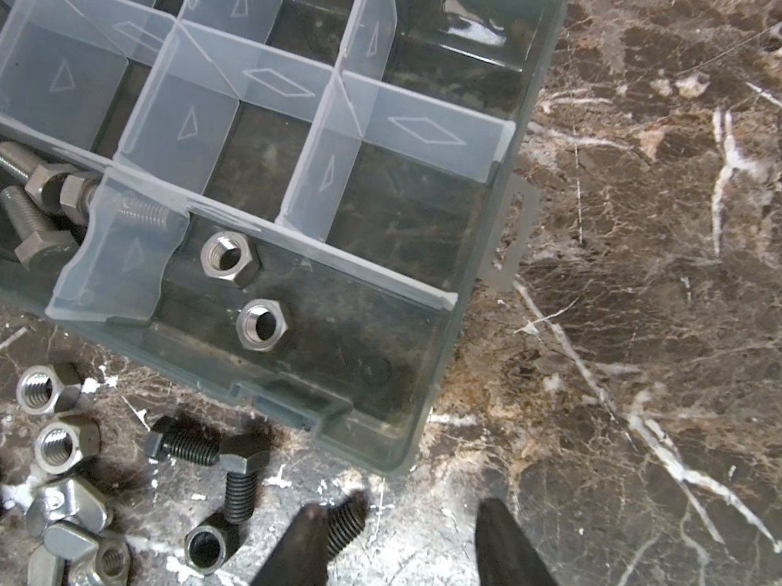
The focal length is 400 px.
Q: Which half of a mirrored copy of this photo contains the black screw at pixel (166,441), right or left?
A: Right
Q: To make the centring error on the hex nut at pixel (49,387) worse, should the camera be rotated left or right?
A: Right
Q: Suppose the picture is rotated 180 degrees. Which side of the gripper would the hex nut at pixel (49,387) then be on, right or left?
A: Right
